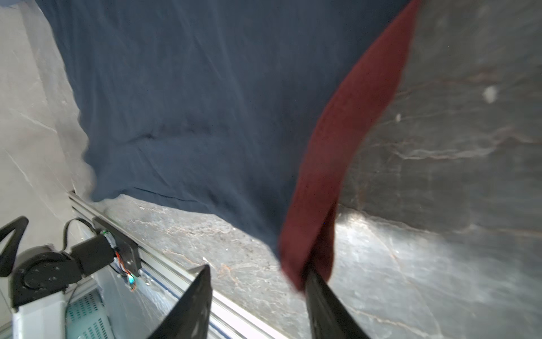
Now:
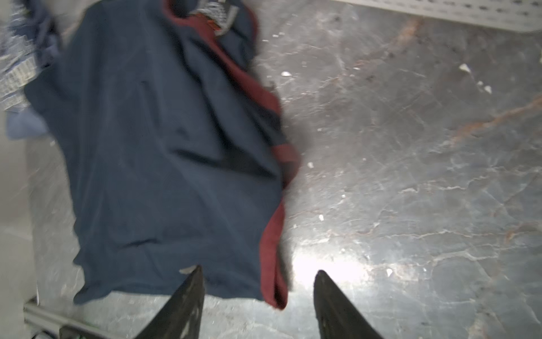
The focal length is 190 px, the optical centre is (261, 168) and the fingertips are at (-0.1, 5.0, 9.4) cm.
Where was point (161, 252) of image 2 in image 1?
[159, 152]
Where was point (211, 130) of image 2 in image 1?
out of view
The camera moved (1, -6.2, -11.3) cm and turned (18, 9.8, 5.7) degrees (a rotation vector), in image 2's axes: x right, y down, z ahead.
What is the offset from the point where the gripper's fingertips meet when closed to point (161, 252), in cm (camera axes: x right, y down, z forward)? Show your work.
Match in image 1: (159, 152)
Lens distortion: small
Corrected for the turn = (159, 152) rotated by (-18, -9.8, -5.7) degrees = (110, 228)
Disparity in x = 110 - 161 = -51 px
Pixels from centre = 110 - 261 = -151 px
Depth = (focal length * move right - pixels from centre * move ahead) / disparity = (190 * 1 - (-151) * (-11.3)) / (-51) = (190 - 1706.3) / (-51) = -1516.3 / (-51) = 29.7 cm
Right of the camera ≈ -15.5 cm
Down from the camera ≈ 12.2 cm
From the fingertips = (right, down, depth) - fingertips = (-15.5, 12.2, 29.7) - (-0.1, 5.0, 9.4) = (-15.4, 7.2, 20.3) cm
Between the fingers? no
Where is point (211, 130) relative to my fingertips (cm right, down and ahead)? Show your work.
Match in image 1: out of view, so can't triangulate
Depth by eye ≈ 21.6 cm
Right of the camera ≈ -5.7 cm
Down from the camera ≈ -4.1 cm
From the fingertips = (right, down, depth) - fingertips = (-5.7, -4.1, 21.6) - (-0.1, 5.0, 9.4) = (-5.6, -9.1, 12.2) cm
Between the fingers? no
